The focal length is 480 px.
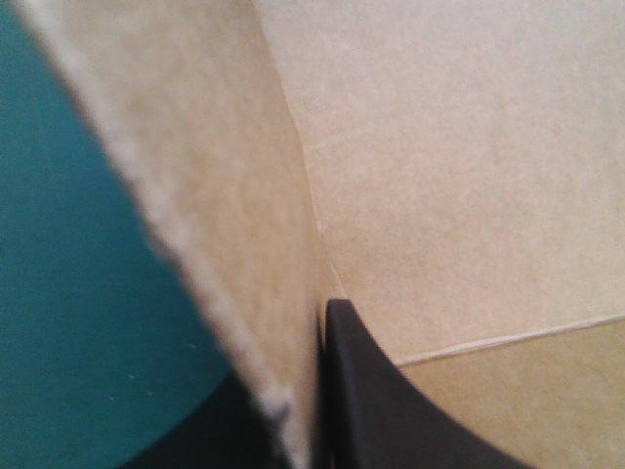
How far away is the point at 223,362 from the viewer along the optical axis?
0.204 m

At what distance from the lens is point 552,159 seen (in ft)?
0.624

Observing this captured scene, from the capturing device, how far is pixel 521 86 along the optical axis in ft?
0.616

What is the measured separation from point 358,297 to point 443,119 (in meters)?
0.079

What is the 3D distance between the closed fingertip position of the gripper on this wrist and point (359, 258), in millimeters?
81

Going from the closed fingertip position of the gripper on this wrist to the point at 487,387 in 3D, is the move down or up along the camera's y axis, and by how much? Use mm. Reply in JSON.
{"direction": "down", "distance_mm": 32}

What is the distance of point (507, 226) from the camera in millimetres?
194

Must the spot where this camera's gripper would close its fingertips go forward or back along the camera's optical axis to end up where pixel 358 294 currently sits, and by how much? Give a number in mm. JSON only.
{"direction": "forward", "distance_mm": 79}

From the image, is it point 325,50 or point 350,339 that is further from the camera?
point 325,50

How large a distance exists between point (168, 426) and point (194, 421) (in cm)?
15.8

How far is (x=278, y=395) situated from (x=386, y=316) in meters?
0.129

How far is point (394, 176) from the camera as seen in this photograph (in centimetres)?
19.3

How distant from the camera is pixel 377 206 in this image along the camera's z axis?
19.5 cm

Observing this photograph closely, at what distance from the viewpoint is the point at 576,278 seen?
19.5cm

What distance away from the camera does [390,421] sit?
2.70 inches

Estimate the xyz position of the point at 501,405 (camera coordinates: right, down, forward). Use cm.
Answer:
(6.9, 7.0, 17.4)

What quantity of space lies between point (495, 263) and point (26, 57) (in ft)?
0.671

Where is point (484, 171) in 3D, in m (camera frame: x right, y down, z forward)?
(0.070, -0.015, 0.192)

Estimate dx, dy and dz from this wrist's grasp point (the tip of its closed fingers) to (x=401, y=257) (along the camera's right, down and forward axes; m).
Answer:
(0.036, -0.012, 0.077)

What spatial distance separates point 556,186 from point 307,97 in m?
0.104

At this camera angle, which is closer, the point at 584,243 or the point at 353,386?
the point at 353,386

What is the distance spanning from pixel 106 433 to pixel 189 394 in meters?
0.041

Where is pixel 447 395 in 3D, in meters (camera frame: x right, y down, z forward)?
(0.051, 0.067, 0.177)

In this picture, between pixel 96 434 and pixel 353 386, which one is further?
pixel 96 434

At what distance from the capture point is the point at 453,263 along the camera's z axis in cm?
19.6
